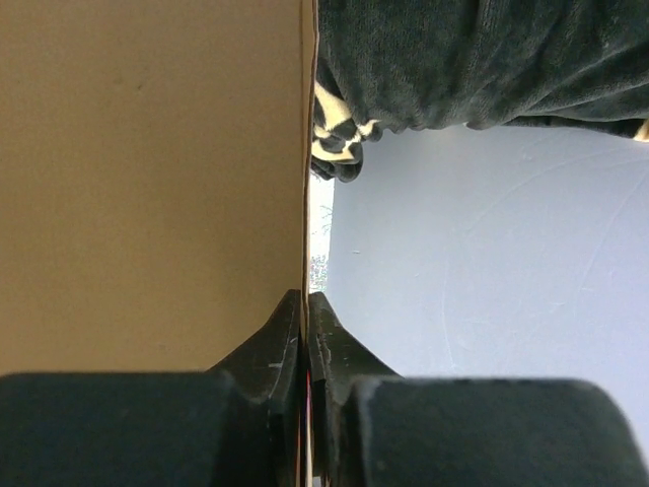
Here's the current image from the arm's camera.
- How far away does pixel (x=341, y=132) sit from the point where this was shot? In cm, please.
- 41.1 cm.
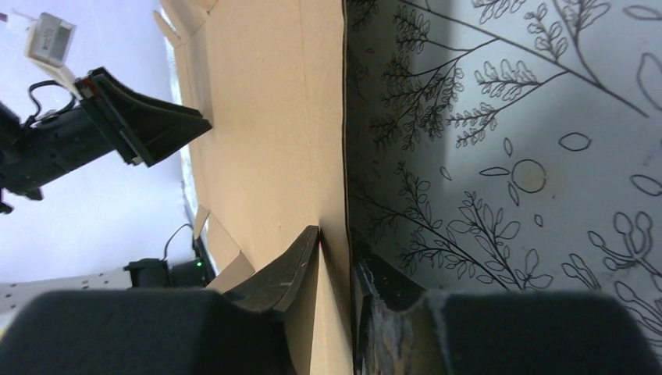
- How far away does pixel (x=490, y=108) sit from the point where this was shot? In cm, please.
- 9.4 cm.
